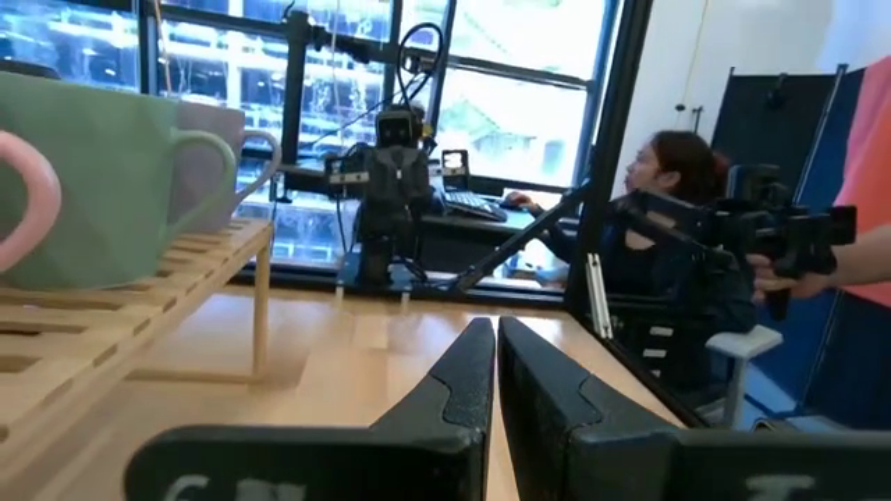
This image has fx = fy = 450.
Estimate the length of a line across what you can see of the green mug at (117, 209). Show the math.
True span ≈ 9.8 cm
Endpoints: (117, 92), (117, 284)
Span in pixels = 284 − 92 = 192 px
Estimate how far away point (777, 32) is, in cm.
275.2
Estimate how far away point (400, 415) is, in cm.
6.1
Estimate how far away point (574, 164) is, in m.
3.75
